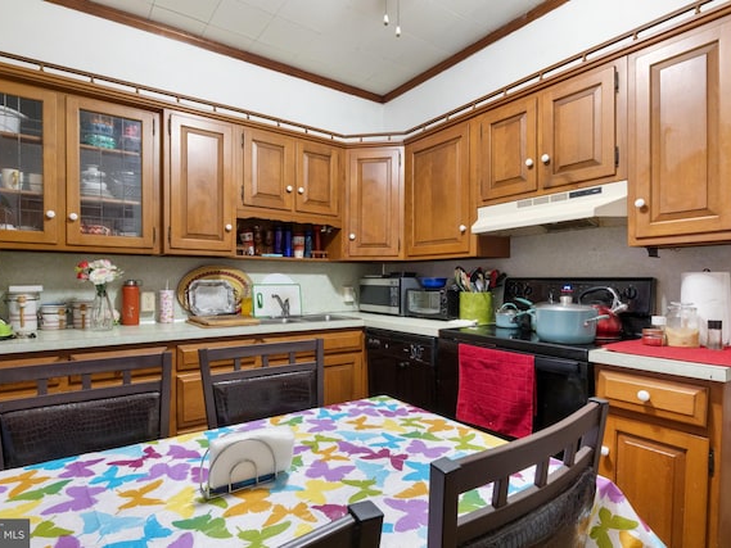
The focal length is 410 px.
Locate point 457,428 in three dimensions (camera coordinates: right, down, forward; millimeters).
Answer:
(250, 419, 1120)

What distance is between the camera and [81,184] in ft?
7.18

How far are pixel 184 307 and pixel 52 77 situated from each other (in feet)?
4.76

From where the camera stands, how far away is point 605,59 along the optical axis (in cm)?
193

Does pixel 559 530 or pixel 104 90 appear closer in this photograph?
pixel 559 530

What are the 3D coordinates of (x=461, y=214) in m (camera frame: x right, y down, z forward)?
(0.60, -0.37, 2.59)

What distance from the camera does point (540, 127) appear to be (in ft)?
7.16

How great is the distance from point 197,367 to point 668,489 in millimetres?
2152

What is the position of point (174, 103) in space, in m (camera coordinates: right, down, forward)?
(-1.19, -1.06, 2.48)

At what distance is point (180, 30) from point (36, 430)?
8.53ft

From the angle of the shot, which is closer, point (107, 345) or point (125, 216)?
point (107, 345)

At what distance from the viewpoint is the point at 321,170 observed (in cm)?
297

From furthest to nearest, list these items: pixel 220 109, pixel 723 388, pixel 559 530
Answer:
pixel 220 109
pixel 723 388
pixel 559 530

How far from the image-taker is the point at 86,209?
2.21 meters

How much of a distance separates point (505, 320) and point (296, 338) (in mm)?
1257

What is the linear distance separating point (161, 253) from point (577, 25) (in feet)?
8.99

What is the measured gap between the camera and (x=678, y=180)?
1.69m

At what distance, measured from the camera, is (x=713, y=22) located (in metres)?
1.61

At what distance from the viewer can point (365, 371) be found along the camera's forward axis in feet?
9.31

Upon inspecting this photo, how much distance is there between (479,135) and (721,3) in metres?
1.14

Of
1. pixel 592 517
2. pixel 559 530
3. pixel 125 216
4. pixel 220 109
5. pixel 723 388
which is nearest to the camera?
pixel 559 530

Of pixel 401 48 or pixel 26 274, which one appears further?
pixel 401 48

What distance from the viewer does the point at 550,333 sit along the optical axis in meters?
1.87
